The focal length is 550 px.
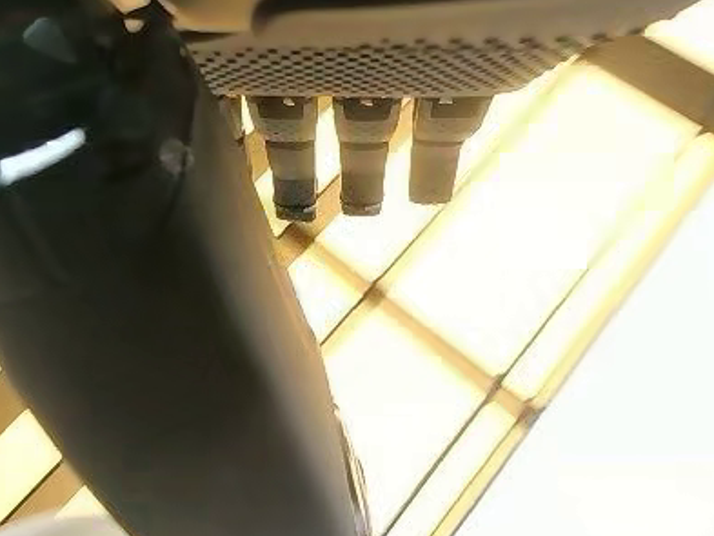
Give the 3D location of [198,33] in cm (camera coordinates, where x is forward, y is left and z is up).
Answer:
(6.2, 1.7, 2.5)

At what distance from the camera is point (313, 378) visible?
0.242ft

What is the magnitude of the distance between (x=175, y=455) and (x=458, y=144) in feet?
0.336

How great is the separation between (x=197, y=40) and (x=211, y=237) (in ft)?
0.082

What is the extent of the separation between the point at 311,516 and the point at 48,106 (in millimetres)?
62

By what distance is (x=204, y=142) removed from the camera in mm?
55

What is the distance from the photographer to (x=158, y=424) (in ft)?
0.191

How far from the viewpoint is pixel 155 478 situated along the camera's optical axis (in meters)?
0.063

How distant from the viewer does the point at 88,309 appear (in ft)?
0.162

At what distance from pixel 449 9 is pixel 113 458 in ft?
0.196

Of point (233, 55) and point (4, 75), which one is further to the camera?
point (233, 55)

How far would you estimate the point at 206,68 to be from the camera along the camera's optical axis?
72 mm

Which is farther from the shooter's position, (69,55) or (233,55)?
(233,55)

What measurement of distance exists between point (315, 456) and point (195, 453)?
19mm

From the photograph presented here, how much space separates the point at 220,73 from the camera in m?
0.076

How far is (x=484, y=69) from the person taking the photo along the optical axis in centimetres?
7.6

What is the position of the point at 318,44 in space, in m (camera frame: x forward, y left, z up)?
(0.067, 0.005, 0.026)

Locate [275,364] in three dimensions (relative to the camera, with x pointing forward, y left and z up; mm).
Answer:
(63, 9, -11)

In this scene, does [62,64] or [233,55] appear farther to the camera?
[233,55]

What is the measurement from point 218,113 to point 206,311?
0.024 meters

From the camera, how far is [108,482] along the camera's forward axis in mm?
62
